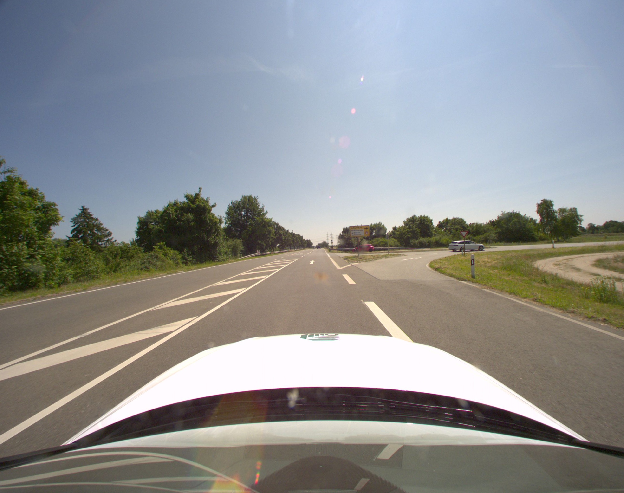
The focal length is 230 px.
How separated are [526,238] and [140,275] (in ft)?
259

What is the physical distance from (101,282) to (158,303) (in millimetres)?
9158

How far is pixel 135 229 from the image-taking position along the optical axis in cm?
4583

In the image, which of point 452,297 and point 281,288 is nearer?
point 452,297

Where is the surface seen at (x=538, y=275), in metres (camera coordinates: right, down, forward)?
(9.58, 1.29, 10.08)

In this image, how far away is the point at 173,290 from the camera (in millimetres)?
8565

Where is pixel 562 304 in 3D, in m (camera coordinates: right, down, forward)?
(5.99, 1.42, 5.68)

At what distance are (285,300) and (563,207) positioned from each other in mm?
72170

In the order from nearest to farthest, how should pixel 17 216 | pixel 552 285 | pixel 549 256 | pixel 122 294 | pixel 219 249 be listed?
pixel 122 294 → pixel 552 285 → pixel 17 216 → pixel 549 256 → pixel 219 249

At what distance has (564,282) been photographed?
9.04m

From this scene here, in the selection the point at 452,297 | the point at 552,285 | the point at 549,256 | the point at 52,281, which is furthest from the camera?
the point at 549,256

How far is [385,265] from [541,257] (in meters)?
14.7

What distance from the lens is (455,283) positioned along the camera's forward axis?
8.82m

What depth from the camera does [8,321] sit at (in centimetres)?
519

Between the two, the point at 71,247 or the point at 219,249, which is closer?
the point at 71,247

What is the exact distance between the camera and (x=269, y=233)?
4700 centimetres

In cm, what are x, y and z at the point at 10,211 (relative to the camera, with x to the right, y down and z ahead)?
(-1421, -153, 1086)

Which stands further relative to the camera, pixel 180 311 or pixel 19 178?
pixel 19 178

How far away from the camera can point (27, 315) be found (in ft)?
18.8

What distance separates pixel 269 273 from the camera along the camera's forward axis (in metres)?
13.4

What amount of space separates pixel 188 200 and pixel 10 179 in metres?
16.4

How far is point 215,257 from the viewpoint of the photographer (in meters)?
30.4

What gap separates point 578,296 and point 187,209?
30.0 m
